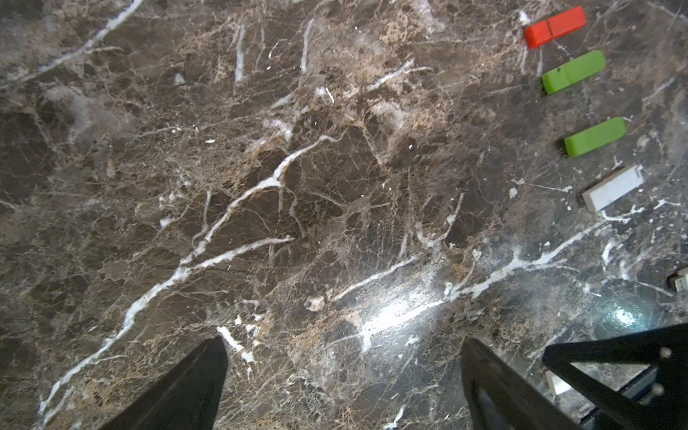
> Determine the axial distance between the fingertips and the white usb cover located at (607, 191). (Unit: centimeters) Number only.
14.7
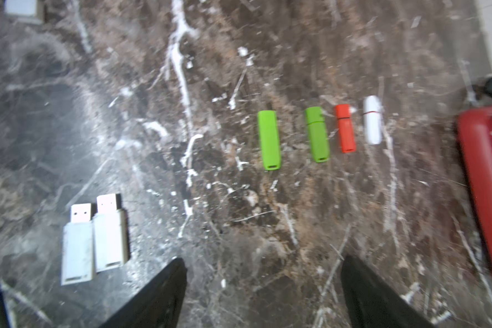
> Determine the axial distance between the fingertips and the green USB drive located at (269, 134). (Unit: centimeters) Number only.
12.1
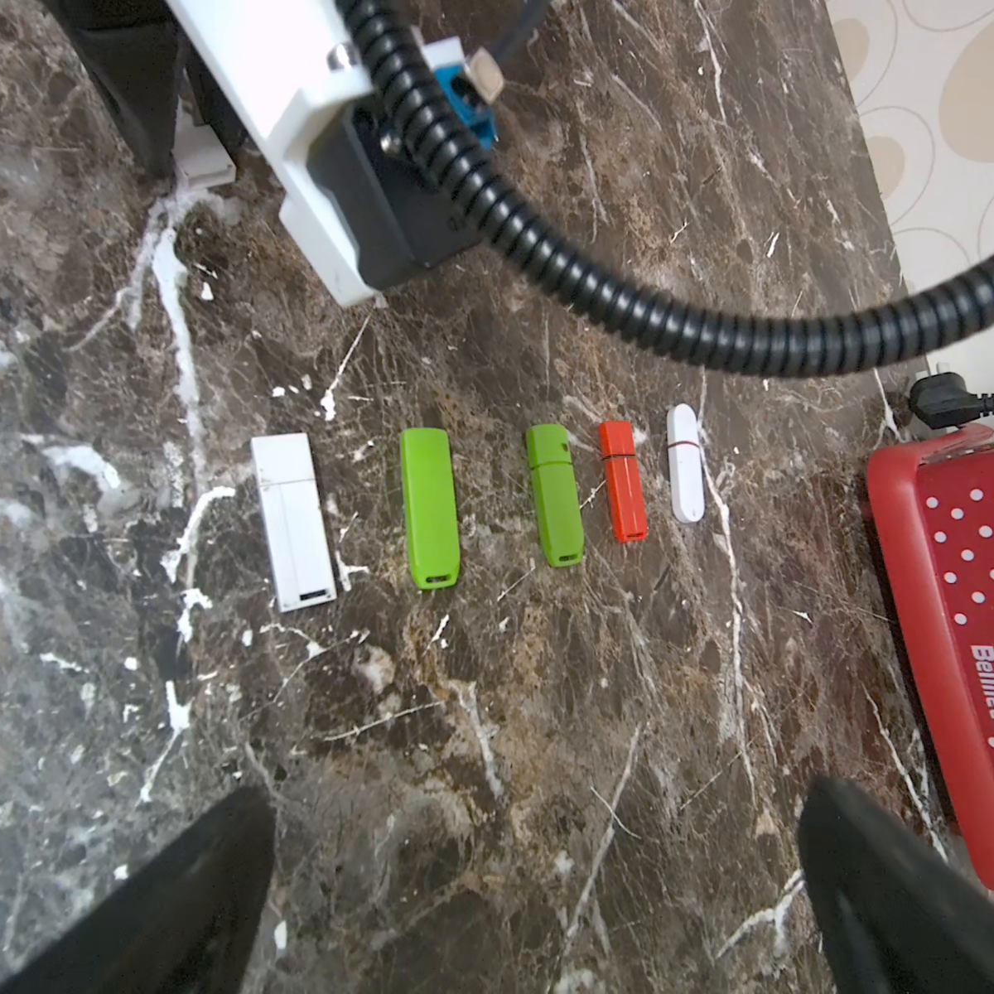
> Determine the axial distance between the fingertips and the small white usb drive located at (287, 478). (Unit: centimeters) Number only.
10.9
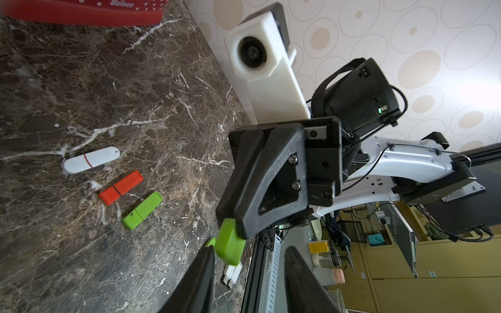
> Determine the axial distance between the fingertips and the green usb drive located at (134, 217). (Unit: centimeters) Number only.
11.4
